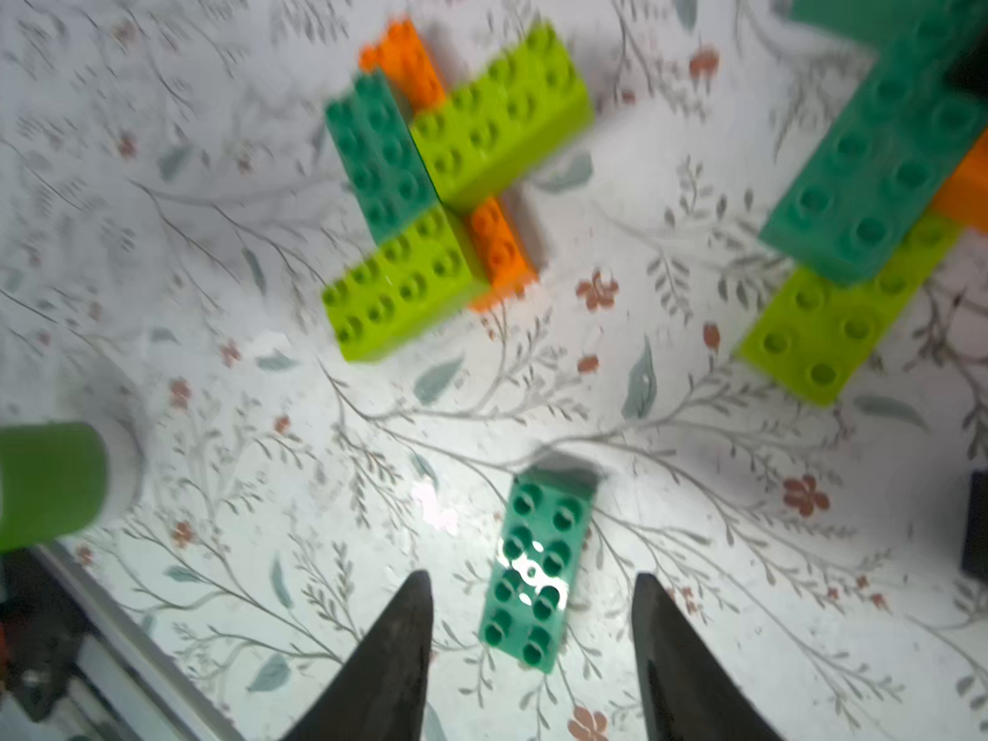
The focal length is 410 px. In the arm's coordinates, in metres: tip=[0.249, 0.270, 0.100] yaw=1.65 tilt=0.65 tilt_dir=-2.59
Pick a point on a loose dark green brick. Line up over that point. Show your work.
Loose dark green brick: pixel (536, 564)
Going straight down, the gripper lands at: (590, 525)
Offset right in the image ≈ -0.021 m
Offset up in the image ≈ -0.015 m
Image right, in the arm's axes = (cos(yaw), sin(yaw)) = (cos(1.65), sin(1.65)) = (-0.079, 0.997)
Image up, in the arm's axes = (-sin(yaw), cos(yaw)) = (-0.997, -0.079)
Move = offset right · image right + offset up · image up = -0.021 · (-0.079, 0.997) + (-0.015) · (-0.997, -0.079) = (0.017, -0.020) m
Goal = tip + move = (0.249, 0.270) + (0.017, -0.020) = (0.266, 0.250) m
Length of the move = √(0.017² + (-0.020)²) = 0.026 m
Lined up already (within 0.02 m)? 0.026 ≥ 0.02, so no
